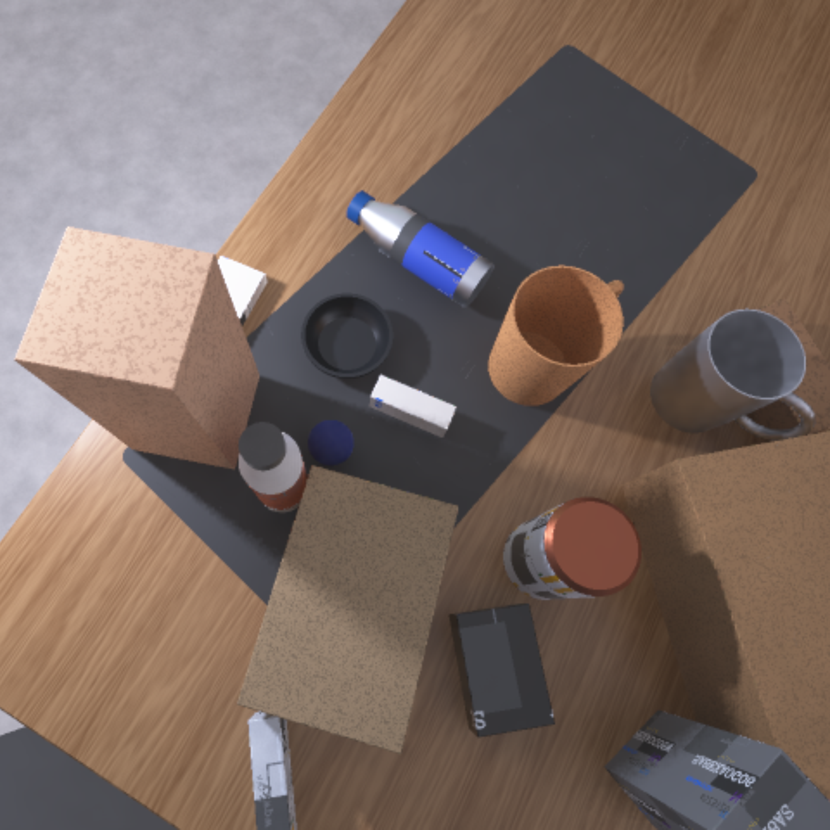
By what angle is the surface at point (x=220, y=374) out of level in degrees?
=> 90
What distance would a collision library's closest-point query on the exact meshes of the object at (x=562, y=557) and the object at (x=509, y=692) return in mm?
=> 10
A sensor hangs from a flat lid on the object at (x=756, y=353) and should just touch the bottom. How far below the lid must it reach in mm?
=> 96
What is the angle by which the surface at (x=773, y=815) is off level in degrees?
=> 0
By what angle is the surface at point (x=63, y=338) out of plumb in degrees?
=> 90
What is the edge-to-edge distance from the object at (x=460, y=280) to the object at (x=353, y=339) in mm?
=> 49
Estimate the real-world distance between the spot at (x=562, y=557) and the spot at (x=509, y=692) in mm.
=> 127
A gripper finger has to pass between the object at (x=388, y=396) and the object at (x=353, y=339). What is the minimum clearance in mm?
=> 9
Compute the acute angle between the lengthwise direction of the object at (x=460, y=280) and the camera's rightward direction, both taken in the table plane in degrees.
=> 35
